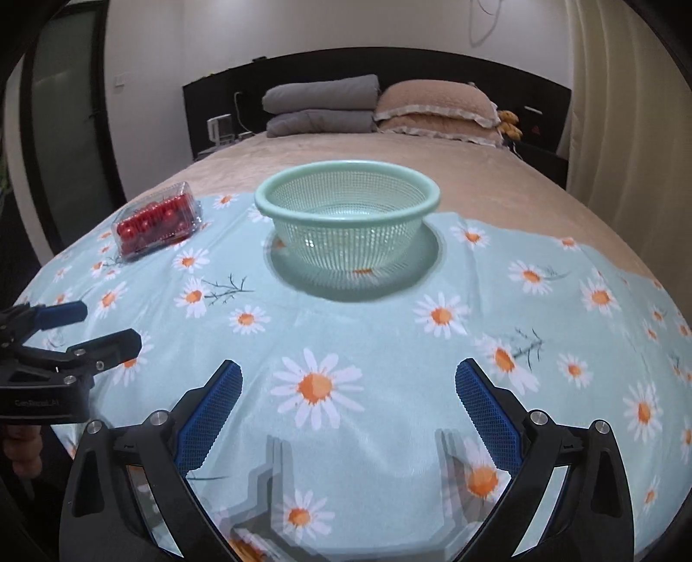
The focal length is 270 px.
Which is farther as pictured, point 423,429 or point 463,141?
point 463,141

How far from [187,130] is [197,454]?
102.83 inches

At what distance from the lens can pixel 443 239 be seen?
317 mm

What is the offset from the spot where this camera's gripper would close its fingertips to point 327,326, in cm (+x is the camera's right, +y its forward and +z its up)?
(-1.6, 9.8, 0.4)

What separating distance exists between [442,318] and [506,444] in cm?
17.4

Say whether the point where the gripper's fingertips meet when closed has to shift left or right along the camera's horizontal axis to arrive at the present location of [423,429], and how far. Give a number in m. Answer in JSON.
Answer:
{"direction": "right", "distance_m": 0.050}

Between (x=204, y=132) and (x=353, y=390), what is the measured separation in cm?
243.2

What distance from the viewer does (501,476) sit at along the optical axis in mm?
116

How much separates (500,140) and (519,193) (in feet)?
2.852

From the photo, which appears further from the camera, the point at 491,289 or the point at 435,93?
the point at 435,93

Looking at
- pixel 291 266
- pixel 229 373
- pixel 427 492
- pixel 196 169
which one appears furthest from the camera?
pixel 196 169

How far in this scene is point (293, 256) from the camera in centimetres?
30.6

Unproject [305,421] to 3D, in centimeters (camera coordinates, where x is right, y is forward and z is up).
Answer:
(-2.5, 15.8, -8.7)

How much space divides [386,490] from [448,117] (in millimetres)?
1495

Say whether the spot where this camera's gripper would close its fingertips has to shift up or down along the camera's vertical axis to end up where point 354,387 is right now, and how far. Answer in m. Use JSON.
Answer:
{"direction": "down", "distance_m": 0.033}

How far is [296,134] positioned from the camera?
1279 mm

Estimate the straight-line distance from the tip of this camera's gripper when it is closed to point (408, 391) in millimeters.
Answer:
72

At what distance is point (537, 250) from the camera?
0.296 m

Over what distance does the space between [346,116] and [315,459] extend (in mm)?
1448

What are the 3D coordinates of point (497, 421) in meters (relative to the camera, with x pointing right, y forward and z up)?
(0.050, 0.069, -0.044)

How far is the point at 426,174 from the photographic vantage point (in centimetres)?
55.7

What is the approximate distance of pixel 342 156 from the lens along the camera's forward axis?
2.324ft

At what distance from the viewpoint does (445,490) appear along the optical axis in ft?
0.383

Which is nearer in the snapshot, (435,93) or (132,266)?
(132,266)

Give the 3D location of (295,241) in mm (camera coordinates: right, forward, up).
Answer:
(-49, 258, 45)

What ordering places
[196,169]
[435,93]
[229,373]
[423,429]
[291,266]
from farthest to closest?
[435,93]
[196,169]
[291,266]
[423,429]
[229,373]

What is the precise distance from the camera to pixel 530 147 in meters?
1.130
